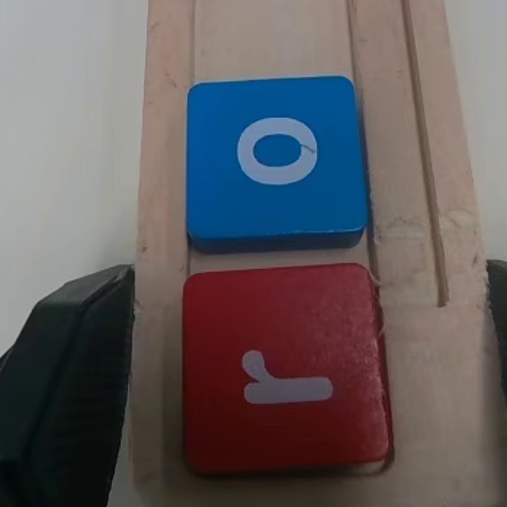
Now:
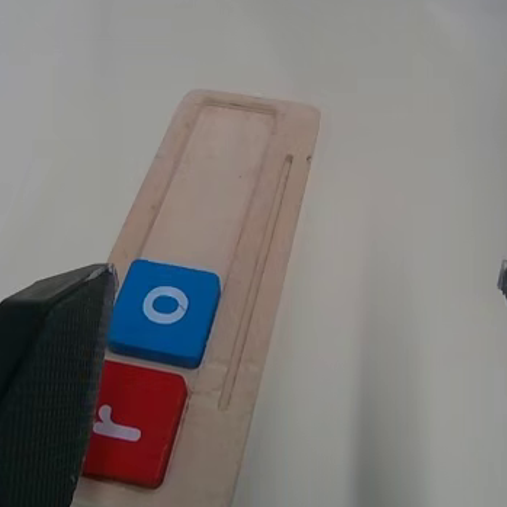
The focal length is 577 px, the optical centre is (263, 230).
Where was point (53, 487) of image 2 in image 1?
on the gripper
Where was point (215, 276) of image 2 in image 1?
moved
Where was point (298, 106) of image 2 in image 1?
out of view
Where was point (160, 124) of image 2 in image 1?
out of view
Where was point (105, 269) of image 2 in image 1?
on the gripper
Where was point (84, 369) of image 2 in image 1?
on the gripper
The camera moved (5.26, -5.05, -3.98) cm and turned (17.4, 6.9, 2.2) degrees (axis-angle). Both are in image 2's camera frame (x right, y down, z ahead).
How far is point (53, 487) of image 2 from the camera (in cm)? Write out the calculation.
Same point in image 1: it moves with the camera, so can't triangulate
Estimated depth: about 7.4 cm
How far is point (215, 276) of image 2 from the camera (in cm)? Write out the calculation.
Same point in image 1: it moved, so can't triangulate
Estimated depth: about 18.6 cm
